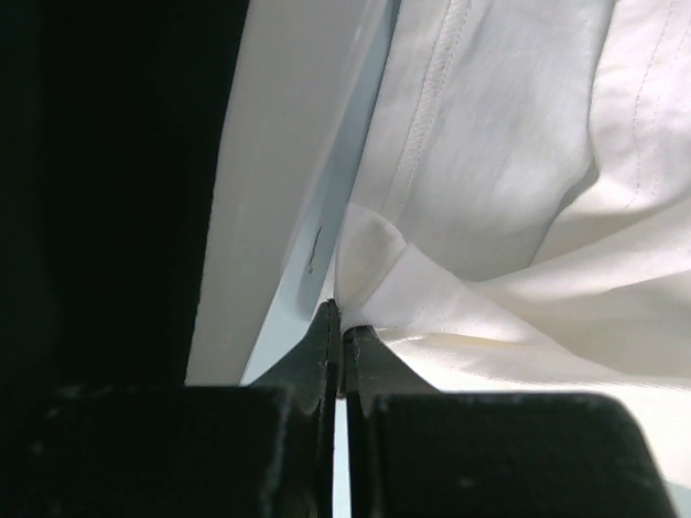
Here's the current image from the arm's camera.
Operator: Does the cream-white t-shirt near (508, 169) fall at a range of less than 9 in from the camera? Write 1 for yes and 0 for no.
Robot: 1
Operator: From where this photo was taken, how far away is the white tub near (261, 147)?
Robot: 17.7 cm
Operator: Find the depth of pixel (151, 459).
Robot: 3.2 cm
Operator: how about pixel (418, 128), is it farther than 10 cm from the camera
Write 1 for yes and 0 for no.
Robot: 1
